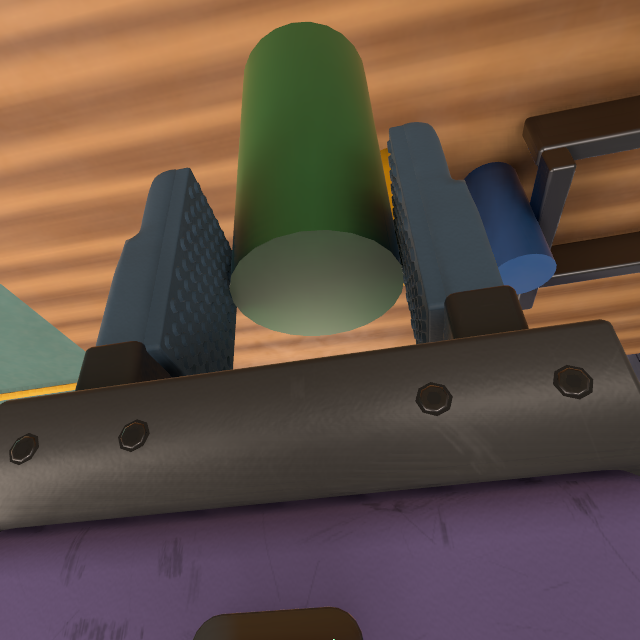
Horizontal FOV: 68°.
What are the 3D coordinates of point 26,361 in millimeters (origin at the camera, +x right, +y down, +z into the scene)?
(-1295, 183, 2080)

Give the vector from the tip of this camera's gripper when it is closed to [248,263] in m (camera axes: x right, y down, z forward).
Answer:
(-0.014, 0.017, -0.008)

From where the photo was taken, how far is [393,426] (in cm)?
6.2

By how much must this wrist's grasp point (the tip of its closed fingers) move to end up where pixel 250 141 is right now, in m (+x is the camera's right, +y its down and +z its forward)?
(-0.016, -0.023, 0.014)

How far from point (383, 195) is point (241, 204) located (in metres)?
0.040

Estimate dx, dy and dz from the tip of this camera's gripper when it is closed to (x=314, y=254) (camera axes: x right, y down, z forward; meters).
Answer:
(0.003, 0.015, -0.010)

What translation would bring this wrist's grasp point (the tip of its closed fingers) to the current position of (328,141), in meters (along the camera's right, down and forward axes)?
(0.007, -0.018, 0.002)

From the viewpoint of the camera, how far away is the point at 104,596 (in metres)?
0.057

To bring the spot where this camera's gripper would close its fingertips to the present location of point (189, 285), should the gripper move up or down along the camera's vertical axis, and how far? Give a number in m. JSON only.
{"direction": "down", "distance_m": 0.024}

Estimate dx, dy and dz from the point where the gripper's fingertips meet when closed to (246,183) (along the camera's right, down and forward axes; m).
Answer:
(-0.016, -0.007, 0.005)

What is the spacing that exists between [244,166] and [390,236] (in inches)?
1.93

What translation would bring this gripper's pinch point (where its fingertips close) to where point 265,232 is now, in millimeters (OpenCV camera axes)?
(-9, 10, -12)

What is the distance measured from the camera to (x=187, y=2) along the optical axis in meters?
0.277

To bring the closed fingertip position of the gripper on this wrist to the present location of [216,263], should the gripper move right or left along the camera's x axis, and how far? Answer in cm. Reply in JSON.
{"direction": "left", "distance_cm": 2.2}

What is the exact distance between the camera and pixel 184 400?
7.0 centimetres

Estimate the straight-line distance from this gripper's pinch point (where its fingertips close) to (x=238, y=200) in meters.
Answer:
0.021

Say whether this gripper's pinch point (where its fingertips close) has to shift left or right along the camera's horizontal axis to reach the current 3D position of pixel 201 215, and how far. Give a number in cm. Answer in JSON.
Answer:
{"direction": "left", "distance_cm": 2.5}

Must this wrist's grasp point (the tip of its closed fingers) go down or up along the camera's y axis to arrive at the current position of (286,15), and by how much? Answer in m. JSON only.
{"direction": "up", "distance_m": 0.154}

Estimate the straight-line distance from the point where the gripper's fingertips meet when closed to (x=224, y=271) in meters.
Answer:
0.028

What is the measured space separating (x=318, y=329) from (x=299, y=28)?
0.345ft
